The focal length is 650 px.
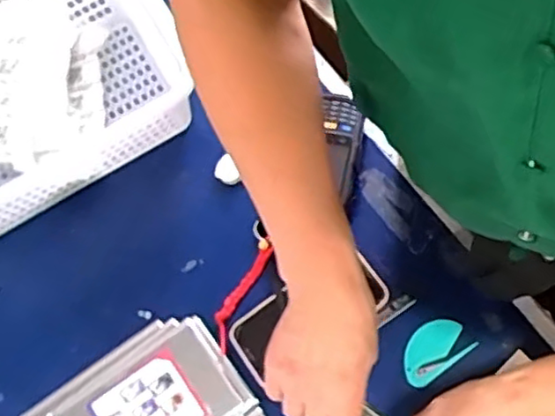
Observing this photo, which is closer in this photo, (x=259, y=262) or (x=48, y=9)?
(x=259, y=262)

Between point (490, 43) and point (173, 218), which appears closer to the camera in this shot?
point (490, 43)

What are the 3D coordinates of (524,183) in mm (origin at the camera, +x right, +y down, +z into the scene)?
(118, -12, 293)

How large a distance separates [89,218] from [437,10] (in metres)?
0.593

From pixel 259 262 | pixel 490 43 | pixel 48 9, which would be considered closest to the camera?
pixel 490 43

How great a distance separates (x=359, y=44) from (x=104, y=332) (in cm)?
43.3

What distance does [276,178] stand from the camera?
43.0cm

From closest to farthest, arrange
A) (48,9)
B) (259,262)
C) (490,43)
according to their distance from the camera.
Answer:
1. (490,43)
2. (259,262)
3. (48,9)

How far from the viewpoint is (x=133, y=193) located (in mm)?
770

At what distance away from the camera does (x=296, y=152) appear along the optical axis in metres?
0.434

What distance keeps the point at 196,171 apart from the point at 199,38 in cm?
34.5

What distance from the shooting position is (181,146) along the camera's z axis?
2.528ft

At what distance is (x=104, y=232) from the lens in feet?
2.504

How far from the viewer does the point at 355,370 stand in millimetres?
452

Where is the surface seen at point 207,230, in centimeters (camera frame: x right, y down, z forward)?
(-7.0, 2.3, 72.7)

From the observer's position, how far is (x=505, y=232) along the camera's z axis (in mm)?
364

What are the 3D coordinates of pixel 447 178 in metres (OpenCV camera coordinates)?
(0.111, -0.019, 0.404)

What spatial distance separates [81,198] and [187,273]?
6.16 inches

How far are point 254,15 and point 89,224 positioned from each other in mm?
427

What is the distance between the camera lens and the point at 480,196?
36.1 cm

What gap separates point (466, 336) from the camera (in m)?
0.618

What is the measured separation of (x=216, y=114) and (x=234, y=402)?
331 millimetres
